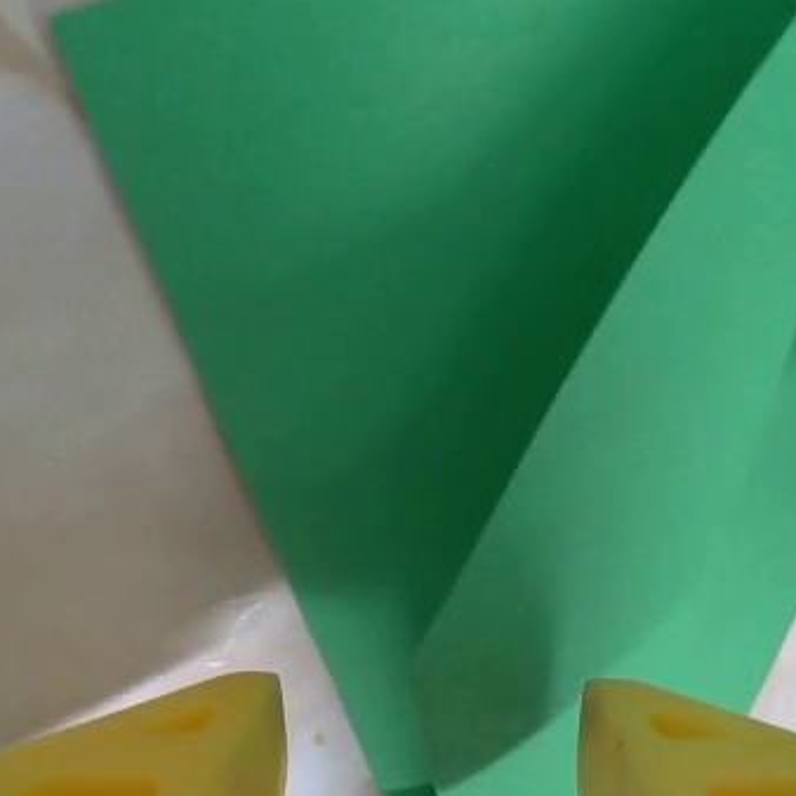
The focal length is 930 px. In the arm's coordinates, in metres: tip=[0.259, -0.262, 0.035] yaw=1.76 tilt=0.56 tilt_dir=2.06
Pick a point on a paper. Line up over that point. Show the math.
Paper: at (403, 137)
Going straight down, the gripper lands at: (344, 622)
Error right in the picture ≈ 0.008 m
Error up in the picture ≈ 0.057 m
Picture right, in the arm's axes = (cos(yaw), sin(yaw)) = (cos(1.76), sin(1.76)) = (-0.188, 0.982)
Picture up, in the arm's axes = (-sin(yaw), cos(yaw)) = (-0.982, -0.188)
Move = error right × picture right + error up × picture up = 0.008 × (-0.188, 0.982) + 0.057 × (-0.982, -0.188) = (-0.057, -0.003) m
Target = tip + move = (0.259, -0.262) + (-0.057, -0.003) = (0.202, -0.265) m
Distance to move = √((-0.057)² + (-0.003)²) = 0.057 m
Lined up already (within 0.02 m)? 0.057 ≥ 0.02, so no
